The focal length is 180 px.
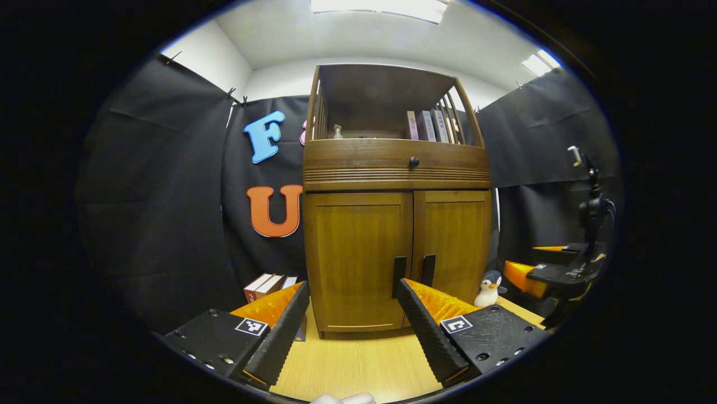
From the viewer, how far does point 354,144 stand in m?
0.41

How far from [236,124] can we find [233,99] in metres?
0.22

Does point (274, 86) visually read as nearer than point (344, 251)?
No

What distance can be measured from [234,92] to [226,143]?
44.3cm

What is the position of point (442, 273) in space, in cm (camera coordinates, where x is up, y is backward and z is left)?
(-22.1, -42.8, -24.3)

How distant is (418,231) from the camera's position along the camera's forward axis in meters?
0.42

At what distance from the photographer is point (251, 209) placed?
0.83 metres

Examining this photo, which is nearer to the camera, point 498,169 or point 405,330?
point 405,330

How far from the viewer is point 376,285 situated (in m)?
0.42

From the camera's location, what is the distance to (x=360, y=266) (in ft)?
1.37

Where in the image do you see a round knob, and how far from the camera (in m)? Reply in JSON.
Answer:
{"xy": [414, 162], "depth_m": 0.395}

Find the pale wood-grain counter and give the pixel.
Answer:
[358,365]

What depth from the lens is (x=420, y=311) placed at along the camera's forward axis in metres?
0.09

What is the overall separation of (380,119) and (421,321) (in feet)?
2.93

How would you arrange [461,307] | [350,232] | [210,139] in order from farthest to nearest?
[210,139]
[350,232]
[461,307]

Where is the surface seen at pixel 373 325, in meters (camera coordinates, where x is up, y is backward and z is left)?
(-0.422, -0.430, -0.056)

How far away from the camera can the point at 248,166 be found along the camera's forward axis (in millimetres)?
830

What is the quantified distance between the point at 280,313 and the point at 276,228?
2.753ft

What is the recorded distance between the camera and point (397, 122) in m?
0.78
